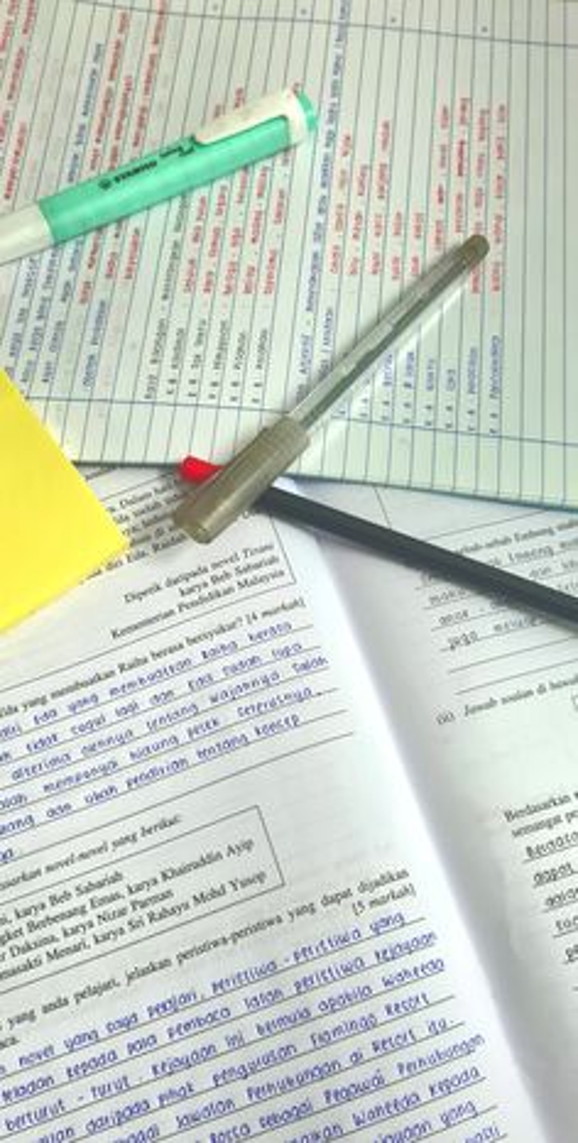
| gripper opening for the pen clip @ (255, 118) | 0.9 cm. |
| the pen clip @ (255, 118) depth value | 69.0 cm. |
| the pen clip @ (255, 118) tip-to-tip length | 4.0 cm. |
| the clear plastic pen @ (317, 405) max extent | 14.0 cm. |
| estimated depth of the clear plastic pen @ (317, 405) | 64.8 cm. |
| est. length of the transparent pen barrel @ (390, 331) | 9.1 cm. |
| the transparent pen barrel @ (390, 331) camera distance | 66.2 cm. |
